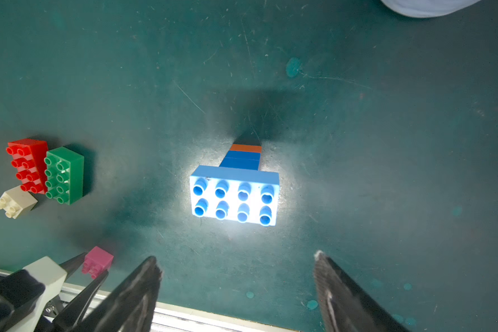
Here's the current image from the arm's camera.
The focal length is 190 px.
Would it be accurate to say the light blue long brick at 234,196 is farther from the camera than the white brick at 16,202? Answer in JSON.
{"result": "no"}
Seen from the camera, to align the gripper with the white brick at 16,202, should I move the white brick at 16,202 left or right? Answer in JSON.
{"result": "right"}
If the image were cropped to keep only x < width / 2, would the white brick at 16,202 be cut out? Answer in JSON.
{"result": "no"}
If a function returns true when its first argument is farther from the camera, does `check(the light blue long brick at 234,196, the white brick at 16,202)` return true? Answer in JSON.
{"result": "no"}
